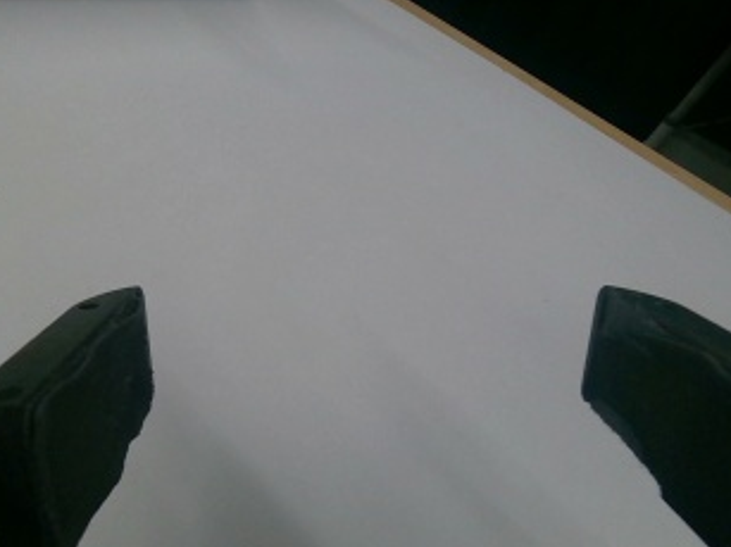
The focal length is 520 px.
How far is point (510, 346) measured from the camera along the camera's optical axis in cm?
20.6

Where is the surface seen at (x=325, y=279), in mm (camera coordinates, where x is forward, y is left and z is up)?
(196, 16, -2)

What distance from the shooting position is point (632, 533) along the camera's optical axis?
0.543 feet

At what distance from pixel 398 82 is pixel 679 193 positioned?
207 mm

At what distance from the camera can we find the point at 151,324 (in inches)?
6.11

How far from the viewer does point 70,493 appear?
0.06 metres

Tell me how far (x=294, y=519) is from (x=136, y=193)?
0.432 feet

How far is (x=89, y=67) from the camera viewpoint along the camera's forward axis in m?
0.24

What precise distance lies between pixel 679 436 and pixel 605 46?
6.683ft

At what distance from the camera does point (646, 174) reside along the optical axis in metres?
0.38

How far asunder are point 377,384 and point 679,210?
28.0 centimetres

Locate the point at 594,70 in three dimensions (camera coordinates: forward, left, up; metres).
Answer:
(1.850, -0.779, 0.700)

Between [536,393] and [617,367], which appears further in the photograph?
[536,393]

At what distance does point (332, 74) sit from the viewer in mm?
324

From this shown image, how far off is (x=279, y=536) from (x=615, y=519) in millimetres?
107

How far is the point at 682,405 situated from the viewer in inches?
3.03

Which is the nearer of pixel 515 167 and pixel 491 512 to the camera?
pixel 491 512

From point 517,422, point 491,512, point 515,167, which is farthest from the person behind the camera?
point 515,167

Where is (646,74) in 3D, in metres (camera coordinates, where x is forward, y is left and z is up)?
(1.750, -0.900, 0.642)

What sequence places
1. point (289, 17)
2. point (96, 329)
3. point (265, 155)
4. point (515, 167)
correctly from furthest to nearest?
point (289, 17), point (515, 167), point (265, 155), point (96, 329)

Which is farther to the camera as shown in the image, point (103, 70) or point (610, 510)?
point (103, 70)

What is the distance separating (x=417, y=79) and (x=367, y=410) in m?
0.27

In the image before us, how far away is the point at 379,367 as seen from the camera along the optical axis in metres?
0.18
